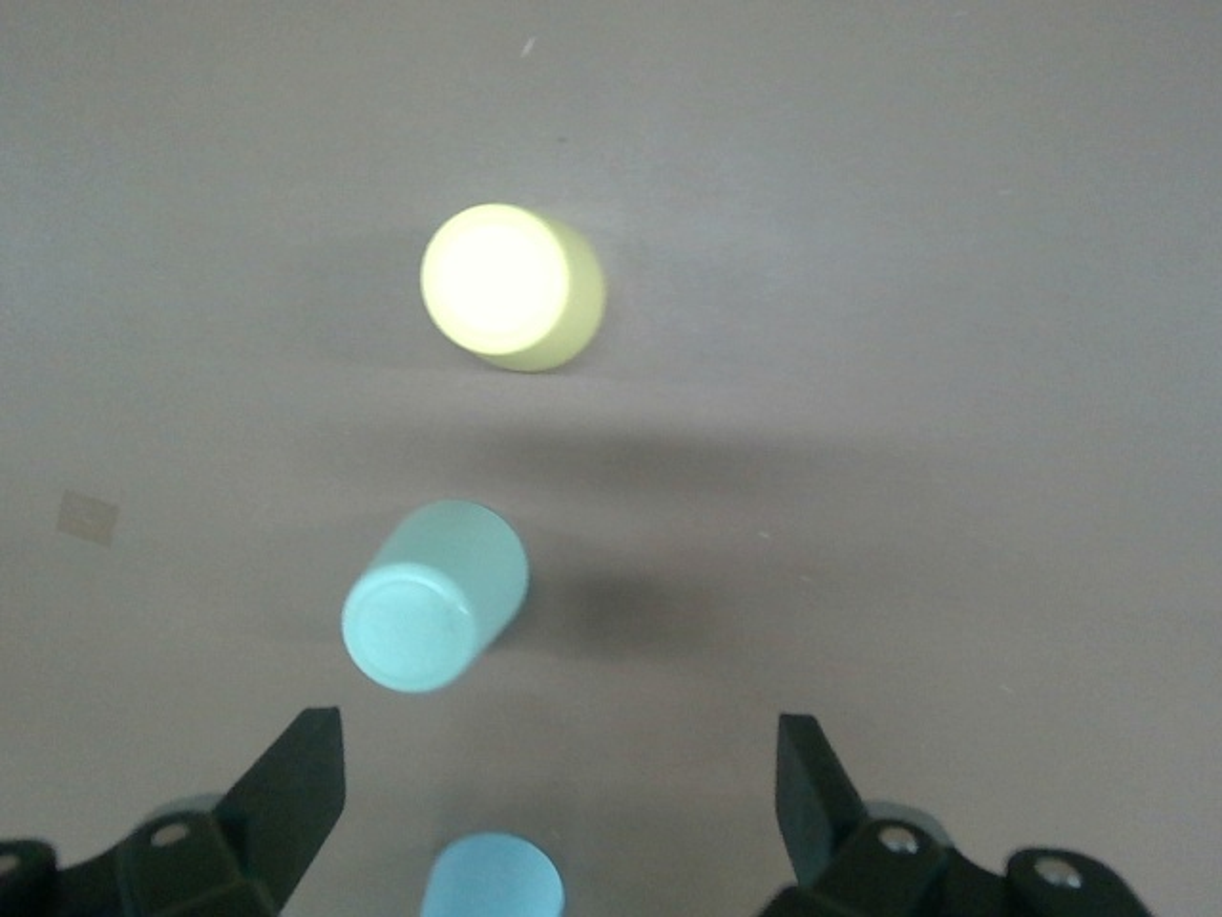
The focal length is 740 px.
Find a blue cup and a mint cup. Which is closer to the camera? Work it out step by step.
Blue cup: pixel (493, 879), depth ≈ 37.4 cm
Mint cup: pixel (428, 604), depth ≈ 29.5 cm
Comparison: 29.5 < 37.4
Answer: mint cup
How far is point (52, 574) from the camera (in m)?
0.389
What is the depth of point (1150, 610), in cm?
37.3
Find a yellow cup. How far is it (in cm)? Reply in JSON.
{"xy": [506, 287], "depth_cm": 27.7}
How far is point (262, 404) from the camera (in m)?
0.372
